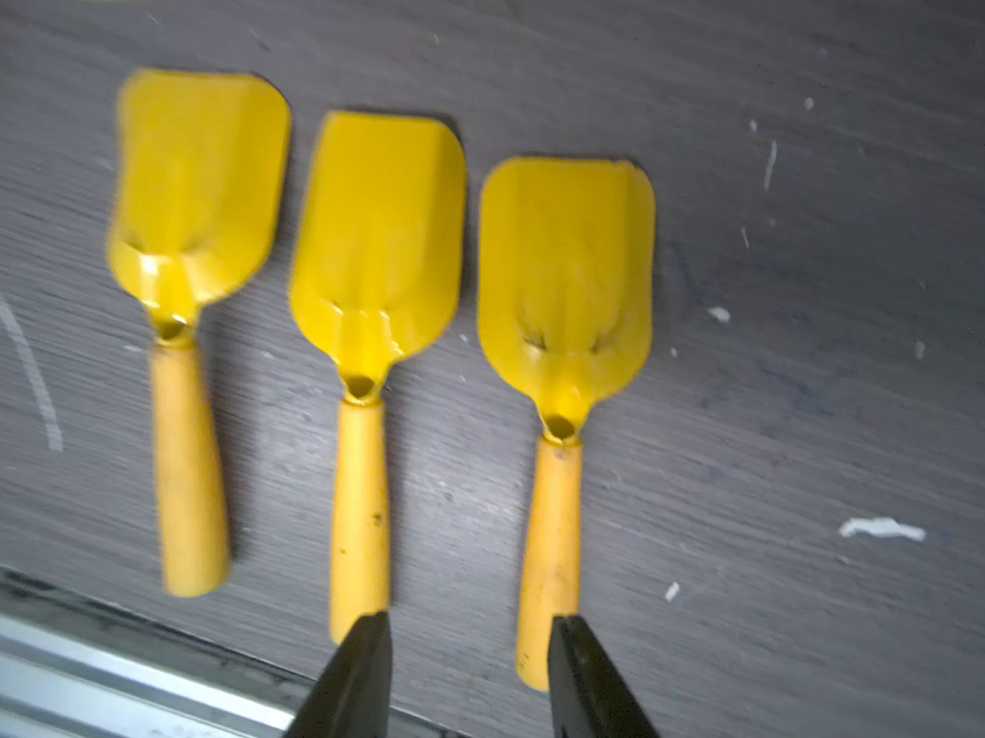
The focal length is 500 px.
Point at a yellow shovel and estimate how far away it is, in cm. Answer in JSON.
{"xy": [203, 124], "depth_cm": 18.9}
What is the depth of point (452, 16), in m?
0.193
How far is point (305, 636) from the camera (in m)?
0.232
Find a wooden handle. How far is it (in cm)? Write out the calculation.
Pixel: (551, 544)
Edge pixels: (543, 689), (560, 442)
Size in pixels = sqrt((560 - 543)^2 + (689 - 442)^2) = 248 px
Real size ≈ 9.8 cm
Depth = focal length * real size / size in pixels = 500 * 9.8 / 248 = 19.8 cm
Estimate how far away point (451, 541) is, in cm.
22.0
